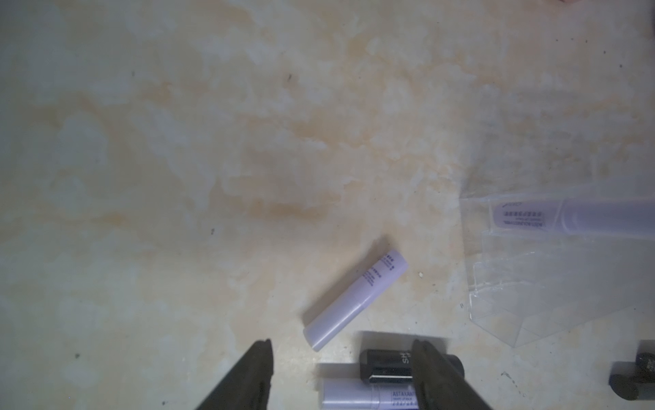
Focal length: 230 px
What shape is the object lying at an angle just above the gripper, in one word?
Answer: Cylindrical
Say how far point column 82, row 248 is from the point located at column 178, row 142. Tell me briefly.
Answer: About 7.3 centimeters apart.
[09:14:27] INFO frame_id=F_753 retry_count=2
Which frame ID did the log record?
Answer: Frame ID F_753
Find the distance between point column 237, row 182 and the camera. Tell me briefly.
Answer: Somewhere near 14.0 centimeters.
What's the z-distance of the loose lilac lipstick located at column 355, row 299 from the camera? Tell me briefly.
Answer: Around 14.8 centimeters.
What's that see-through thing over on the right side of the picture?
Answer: It looks like a clear plastic bag or sleeve with something tube-shaped inside.
Please determine whether the point located at column 178, row 142 is closer to the camera than point column 500, row 263. Write 1 for yes and 0 for no.
Answer: 1
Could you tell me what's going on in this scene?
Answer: A gripper's dark fingers reach in from the bottom over a beige, mottled surface. Some pale lilac tubes and black pieces lie around, and one of the tubes is inside clear plastic on the right.
